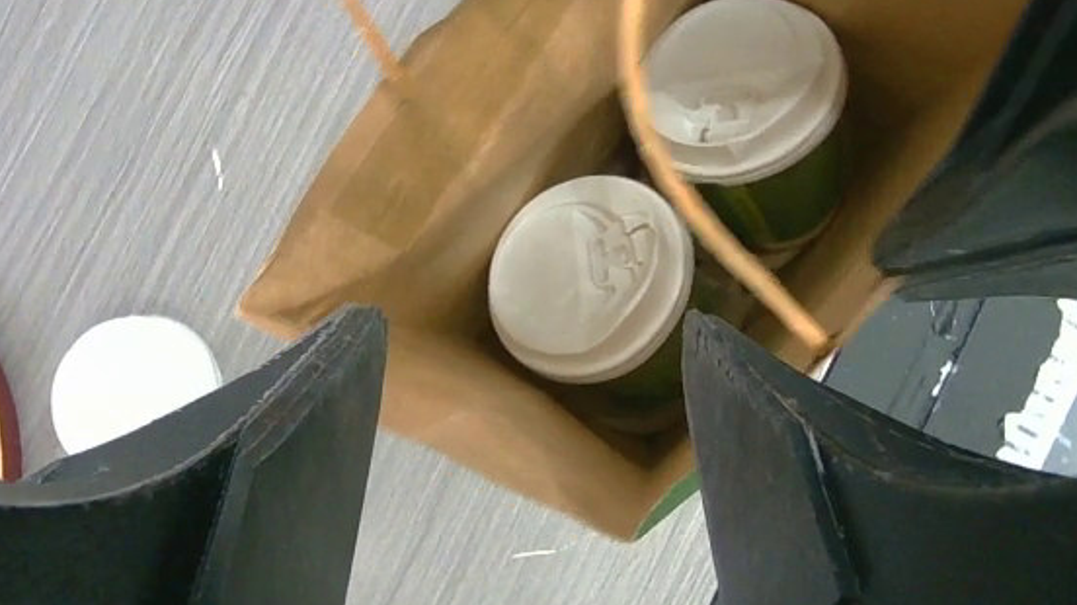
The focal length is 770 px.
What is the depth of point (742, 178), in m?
0.291
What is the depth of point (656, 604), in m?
0.428
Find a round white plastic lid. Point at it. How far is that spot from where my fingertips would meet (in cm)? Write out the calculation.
Where the fingertips would meet: pixel (530, 320), depth ≈ 14.9 cm
Round white plastic lid: pixel (131, 369), depth ≈ 42.1 cm
Forward = object depth - fingertip depth = 42.1 - 14.9 = 27.2 cm
Right of the fingertips ≈ -22.7 cm
Down from the fingertips ≈ 6.1 cm
Total distance = √(forward² + right² + down²) = √(27.2² + (-22.7)² + 6.1²) = 35.9 cm
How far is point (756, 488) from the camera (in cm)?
9.9
